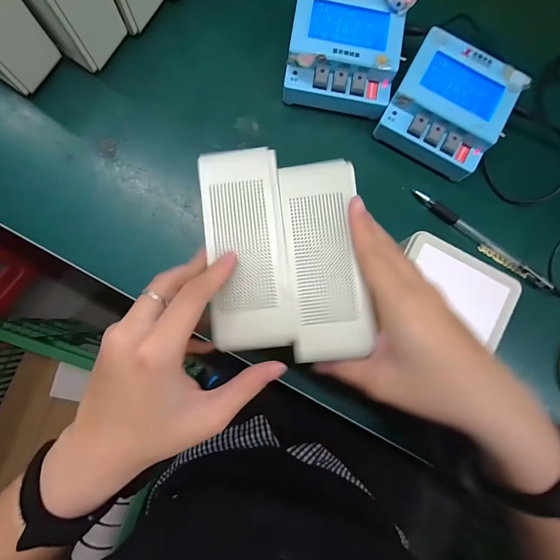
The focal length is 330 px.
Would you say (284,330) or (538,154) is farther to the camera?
(538,154)

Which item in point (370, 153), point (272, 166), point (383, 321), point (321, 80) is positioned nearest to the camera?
point (383, 321)

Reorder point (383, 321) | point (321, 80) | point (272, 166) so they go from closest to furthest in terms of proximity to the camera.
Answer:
point (383, 321) → point (272, 166) → point (321, 80)

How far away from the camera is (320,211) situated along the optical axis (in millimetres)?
229

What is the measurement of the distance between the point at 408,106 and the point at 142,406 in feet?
1.073

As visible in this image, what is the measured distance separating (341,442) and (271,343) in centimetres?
31.1

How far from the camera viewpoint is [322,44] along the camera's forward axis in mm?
299

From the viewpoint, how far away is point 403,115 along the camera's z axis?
12.40 inches

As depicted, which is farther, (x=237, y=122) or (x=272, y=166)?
(x=237, y=122)

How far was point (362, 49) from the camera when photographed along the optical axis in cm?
30.1

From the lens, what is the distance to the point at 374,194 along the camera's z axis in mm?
353

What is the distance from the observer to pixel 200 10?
340mm

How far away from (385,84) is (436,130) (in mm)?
66

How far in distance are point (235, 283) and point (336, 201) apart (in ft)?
0.291

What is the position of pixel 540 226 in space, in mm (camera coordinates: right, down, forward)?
(275, -57, 351)

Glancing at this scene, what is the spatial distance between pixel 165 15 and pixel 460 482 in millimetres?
494

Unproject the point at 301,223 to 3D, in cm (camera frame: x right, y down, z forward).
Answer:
(1.4, -3.9, 22.8)

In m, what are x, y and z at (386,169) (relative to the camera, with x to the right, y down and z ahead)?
(0.110, -0.114, 0.343)

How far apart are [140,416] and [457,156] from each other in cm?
33.9

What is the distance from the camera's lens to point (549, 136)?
35.5 cm

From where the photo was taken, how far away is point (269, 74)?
13.17 inches

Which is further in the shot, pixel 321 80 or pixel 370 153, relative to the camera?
pixel 370 153

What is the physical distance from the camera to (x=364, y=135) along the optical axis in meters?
0.346
